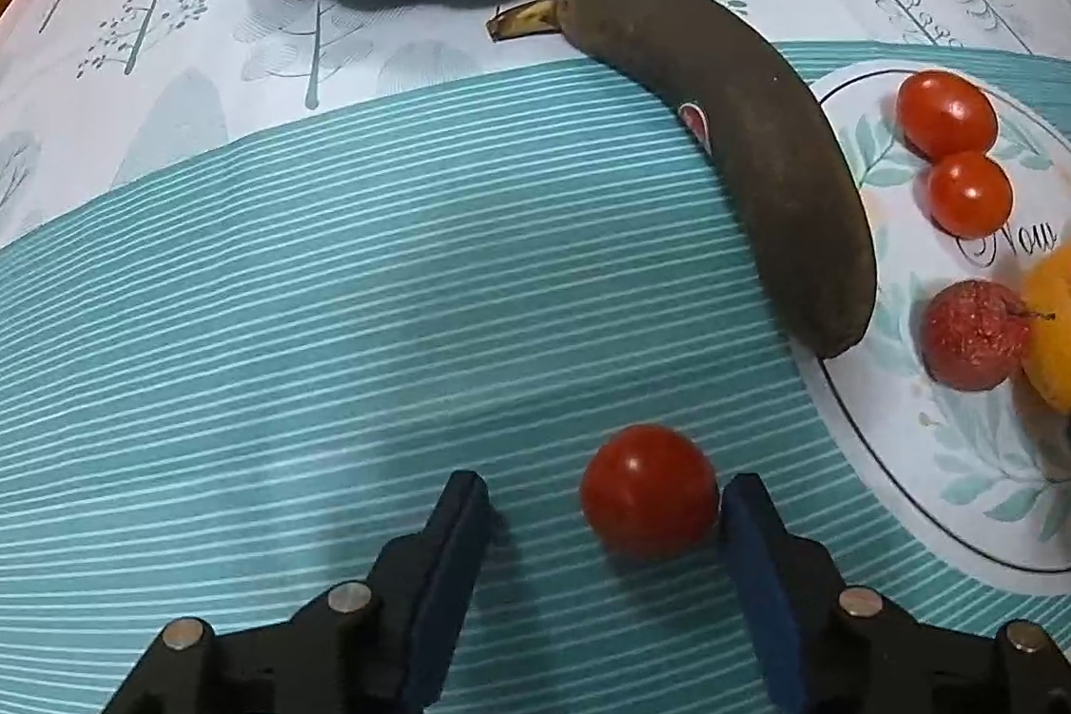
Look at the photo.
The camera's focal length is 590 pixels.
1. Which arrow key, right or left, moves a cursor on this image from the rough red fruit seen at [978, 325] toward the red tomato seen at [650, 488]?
Left
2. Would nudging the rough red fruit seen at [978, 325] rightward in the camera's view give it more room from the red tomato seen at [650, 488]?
Yes
